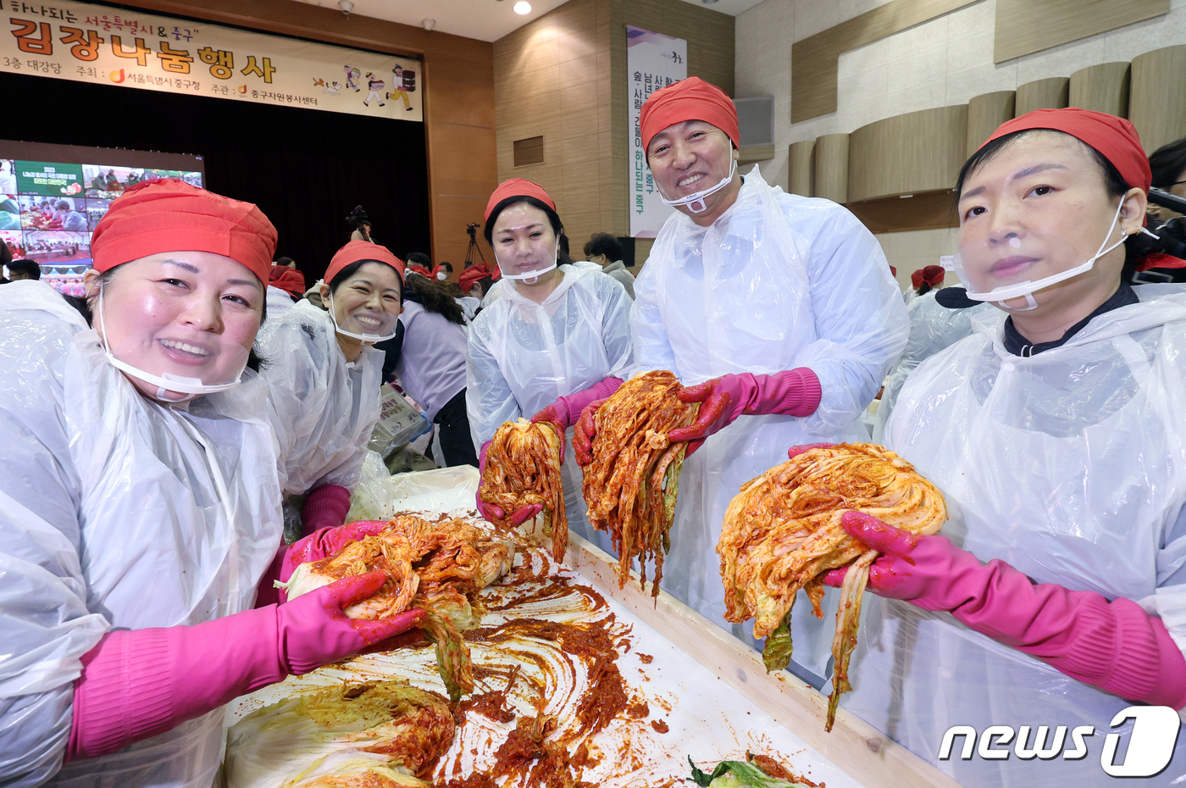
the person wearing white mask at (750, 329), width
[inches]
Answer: 18.4 in
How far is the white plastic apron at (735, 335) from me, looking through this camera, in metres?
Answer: 1.294 m
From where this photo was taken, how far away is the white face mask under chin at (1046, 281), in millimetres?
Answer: 781 mm
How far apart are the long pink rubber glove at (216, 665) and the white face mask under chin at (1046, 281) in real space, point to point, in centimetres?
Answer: 93.3 cm
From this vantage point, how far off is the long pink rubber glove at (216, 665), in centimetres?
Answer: 73.4 cm
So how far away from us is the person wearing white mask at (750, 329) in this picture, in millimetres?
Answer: 1276 mm
